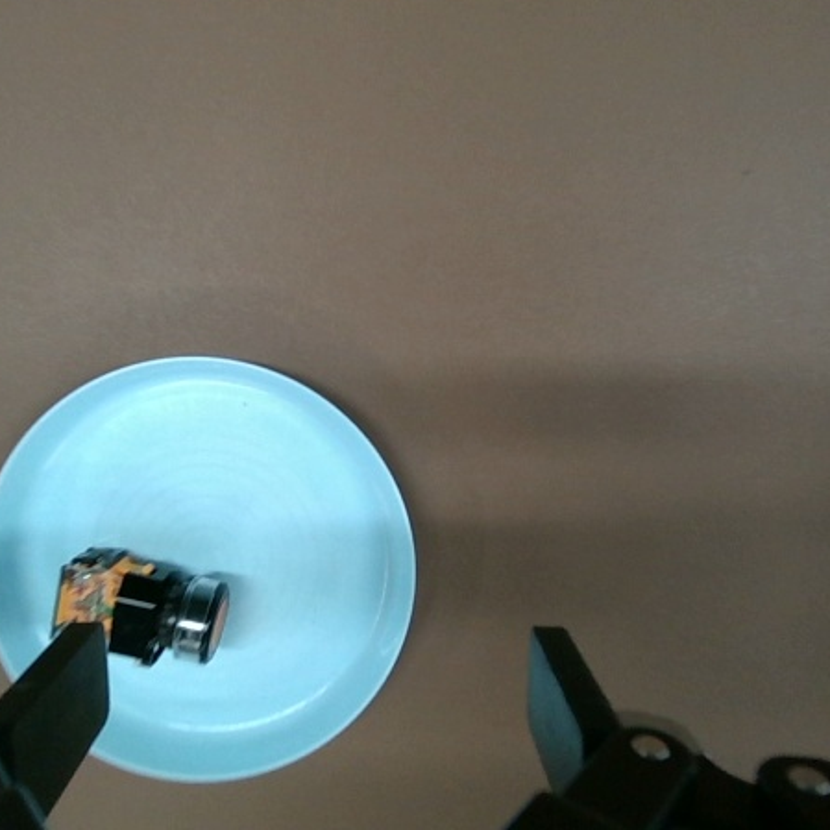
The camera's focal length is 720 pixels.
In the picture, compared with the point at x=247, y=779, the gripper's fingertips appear higher.
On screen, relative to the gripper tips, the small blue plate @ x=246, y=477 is higher.
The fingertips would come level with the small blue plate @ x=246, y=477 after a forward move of 0.156 m.
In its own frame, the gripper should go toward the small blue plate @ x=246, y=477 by 0.041 m to the left and 0.012 m up.
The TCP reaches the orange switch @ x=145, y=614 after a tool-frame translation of 0.080 m to the left, 0.040 m down and 0.127 m forward.
